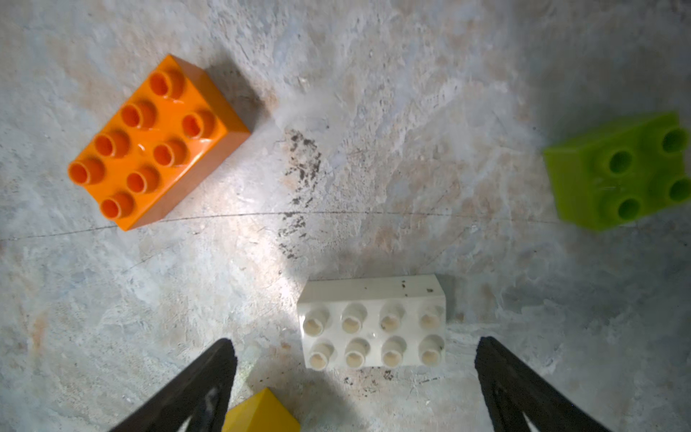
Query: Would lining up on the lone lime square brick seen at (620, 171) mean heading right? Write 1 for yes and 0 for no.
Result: 1
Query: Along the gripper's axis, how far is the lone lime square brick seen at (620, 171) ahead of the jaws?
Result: ~0.7 in.
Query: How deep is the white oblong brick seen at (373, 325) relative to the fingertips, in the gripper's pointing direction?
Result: ~0.5 in.
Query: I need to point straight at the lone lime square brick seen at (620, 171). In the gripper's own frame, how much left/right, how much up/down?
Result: Right by 3.6 in, up by 2.5 in.
